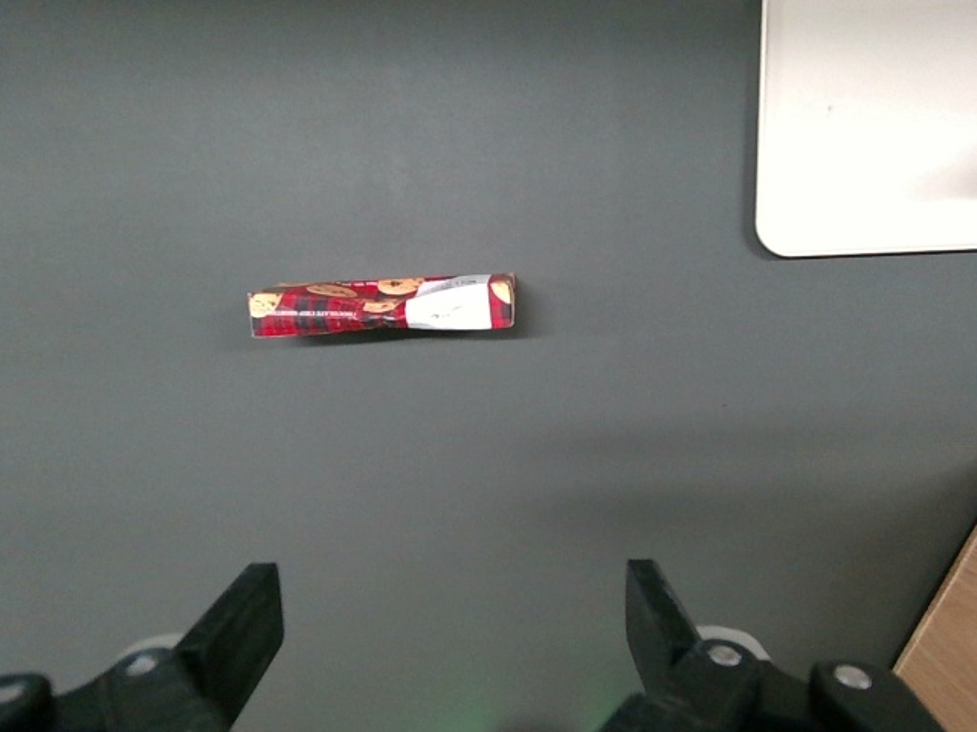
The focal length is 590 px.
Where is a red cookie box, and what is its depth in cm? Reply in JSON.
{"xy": [382, 307], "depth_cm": 52.8}
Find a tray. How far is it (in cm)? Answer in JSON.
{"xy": [855, 151], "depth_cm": 55.2}
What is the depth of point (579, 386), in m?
0.597
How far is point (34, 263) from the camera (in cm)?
59.7
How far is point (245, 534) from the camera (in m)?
0.638
